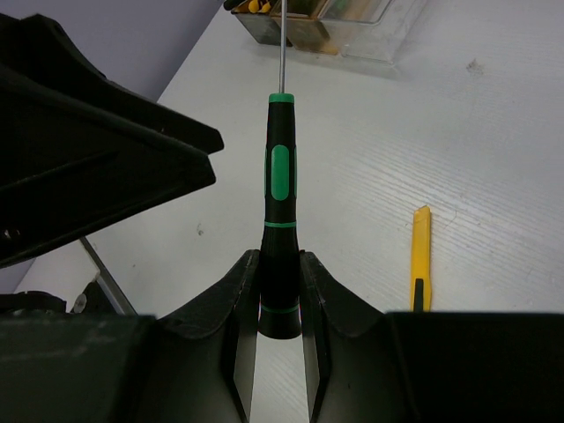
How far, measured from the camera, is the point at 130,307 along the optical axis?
18.31 inches

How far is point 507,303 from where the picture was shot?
0.254m

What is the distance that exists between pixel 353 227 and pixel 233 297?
262 millimetres

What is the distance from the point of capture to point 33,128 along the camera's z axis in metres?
0.108

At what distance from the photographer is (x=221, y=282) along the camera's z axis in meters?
0.103

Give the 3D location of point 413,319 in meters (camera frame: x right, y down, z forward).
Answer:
(0.013, 0.010, 0.033)

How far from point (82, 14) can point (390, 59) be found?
47.1 cm

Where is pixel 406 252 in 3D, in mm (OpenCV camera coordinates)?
(112, 37, 304)

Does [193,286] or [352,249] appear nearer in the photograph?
[352,249]

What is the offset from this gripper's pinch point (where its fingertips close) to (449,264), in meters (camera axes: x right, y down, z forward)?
(0.140, 0.024, 0.134)

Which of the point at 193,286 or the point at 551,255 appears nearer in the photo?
the point at 551,255

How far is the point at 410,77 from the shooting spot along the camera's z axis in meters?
0.367

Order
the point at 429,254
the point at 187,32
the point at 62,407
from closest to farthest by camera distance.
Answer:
the point at 62,407
the point at 429,254
the point at 187,32

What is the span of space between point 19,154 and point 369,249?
0.907ft

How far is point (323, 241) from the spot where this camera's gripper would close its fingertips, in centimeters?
20.7

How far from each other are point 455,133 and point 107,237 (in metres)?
0.506

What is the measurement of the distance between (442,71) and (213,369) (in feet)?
1.259

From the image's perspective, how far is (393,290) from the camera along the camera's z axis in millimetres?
299

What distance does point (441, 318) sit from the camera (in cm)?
3.3

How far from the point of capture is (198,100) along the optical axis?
558 mm

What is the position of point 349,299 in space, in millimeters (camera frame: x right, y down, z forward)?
(18, 23, 90)

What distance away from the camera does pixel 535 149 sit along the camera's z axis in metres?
0.281

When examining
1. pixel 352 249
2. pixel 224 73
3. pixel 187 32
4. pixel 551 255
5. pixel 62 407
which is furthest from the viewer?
pixel 187 32

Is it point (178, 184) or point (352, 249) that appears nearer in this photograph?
point (178, 184)

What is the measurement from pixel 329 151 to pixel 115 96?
9.68 inches

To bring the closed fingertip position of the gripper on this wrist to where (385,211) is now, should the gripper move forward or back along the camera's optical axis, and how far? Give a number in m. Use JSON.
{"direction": "forward", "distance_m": 0.179}

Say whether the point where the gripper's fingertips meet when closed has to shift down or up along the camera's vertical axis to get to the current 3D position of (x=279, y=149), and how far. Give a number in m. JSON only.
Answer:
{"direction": "up", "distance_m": 0.044}
